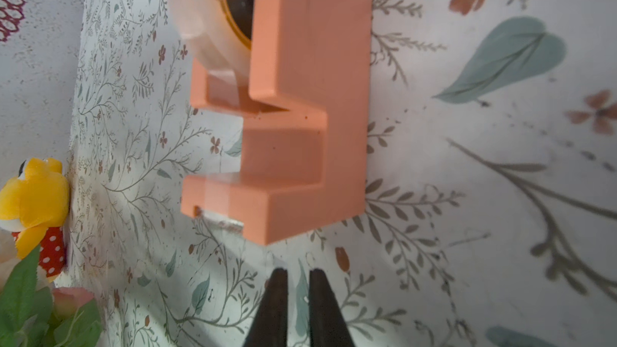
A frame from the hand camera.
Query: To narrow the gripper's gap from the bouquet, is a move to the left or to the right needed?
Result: left
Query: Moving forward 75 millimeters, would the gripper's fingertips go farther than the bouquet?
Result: Yes
